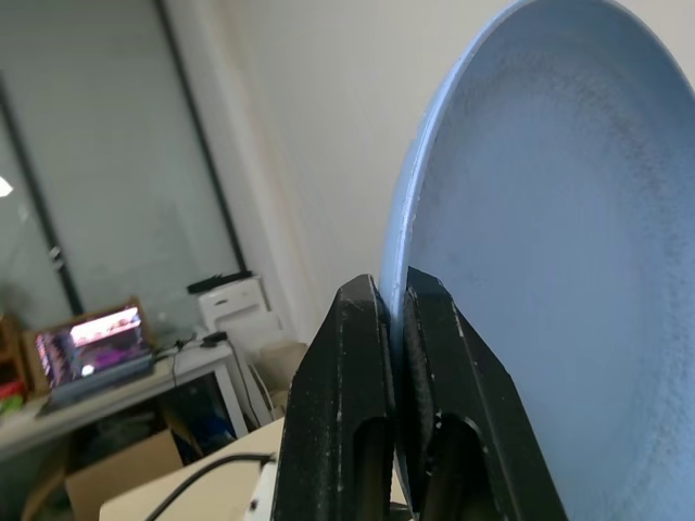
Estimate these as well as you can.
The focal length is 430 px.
distance from camera to the surface at (454, 318) (m): 0.071
closest to lens, the surface at (680, 149) or the surface at (519, 207): surface at (519, 207)
nearer of the blue plate seen at (542, 218) and the surface at (383, 309): surface at (383, 309)
